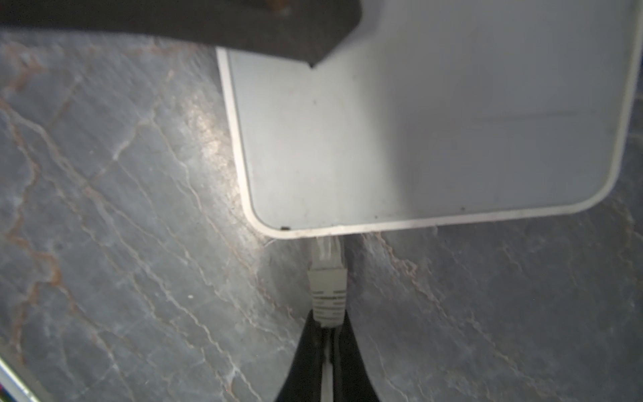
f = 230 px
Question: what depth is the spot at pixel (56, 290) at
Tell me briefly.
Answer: Looks like 95 mm.

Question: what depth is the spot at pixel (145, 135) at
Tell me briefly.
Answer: Looks like 81 mm.

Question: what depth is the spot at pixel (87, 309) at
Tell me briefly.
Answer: Looks like 97 mm.

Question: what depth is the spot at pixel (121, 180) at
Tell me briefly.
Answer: Looks like 85 mm.

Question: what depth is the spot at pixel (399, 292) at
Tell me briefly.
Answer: Looks like 95 mm.

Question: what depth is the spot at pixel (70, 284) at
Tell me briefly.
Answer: Looks like 95 mm.

